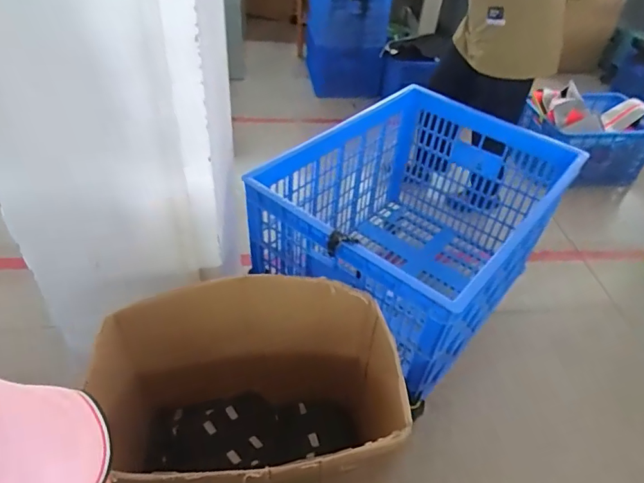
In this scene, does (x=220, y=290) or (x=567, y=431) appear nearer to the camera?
(x=220, y=290)

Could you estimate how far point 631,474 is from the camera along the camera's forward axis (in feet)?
4.76

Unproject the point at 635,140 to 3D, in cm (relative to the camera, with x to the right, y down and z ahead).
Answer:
(163.3, -52.8, 243.5)

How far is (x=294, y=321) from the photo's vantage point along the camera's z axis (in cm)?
105.0

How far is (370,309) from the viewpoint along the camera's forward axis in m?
0.97

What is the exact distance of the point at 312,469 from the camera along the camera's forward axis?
2.363 ft

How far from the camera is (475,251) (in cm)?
187.7

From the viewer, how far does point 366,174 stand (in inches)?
70.15

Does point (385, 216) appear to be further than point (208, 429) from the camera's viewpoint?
Yes

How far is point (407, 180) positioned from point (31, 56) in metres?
1.41

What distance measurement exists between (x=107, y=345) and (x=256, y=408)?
46.4cm

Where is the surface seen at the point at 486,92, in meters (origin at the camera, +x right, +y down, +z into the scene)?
(0.689, -0.622, 1.953)

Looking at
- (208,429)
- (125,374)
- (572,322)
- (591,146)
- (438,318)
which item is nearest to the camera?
(438,318)

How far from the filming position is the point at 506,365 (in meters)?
1.74

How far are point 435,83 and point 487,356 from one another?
3.884ft

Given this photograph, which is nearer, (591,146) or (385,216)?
(385,216)

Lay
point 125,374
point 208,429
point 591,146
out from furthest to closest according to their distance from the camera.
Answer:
point 591,146 → point 208,429 → point 125,374

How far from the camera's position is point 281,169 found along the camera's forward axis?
135.7cm

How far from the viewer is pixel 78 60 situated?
3.300 feet

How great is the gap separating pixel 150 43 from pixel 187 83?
20.2cm

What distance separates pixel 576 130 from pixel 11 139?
2477 millimetres

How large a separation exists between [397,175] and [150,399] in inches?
50.83

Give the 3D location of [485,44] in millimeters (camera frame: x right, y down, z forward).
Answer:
(625, -753, 1785)
